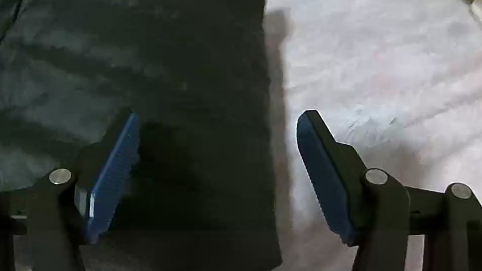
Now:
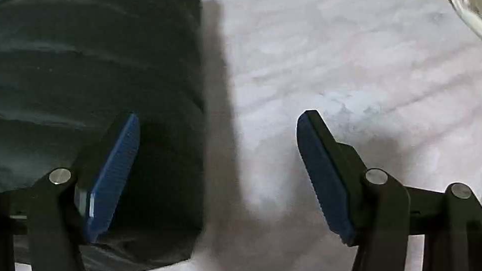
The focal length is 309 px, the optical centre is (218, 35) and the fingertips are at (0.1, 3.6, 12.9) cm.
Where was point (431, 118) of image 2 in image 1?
[452, 130]
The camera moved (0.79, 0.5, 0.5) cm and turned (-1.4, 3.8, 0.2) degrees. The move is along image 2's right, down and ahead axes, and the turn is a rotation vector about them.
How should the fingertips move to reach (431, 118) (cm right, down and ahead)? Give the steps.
Same point in image 1: (452, 130)
Lens distortion: too large to triangulate
Depth: about 19.0 cm
Right of the camera: about 16.4 cm
Down from the camera: about 6.4 cm
From the fingertips = (right, down, depth) - fingertips = (16.4, 6.4, 19.0) - (0.1, 3.6, 12.9) = (16.3, 2.8, 6.1) cm
If I closed now, would that point be between the fingertips? no
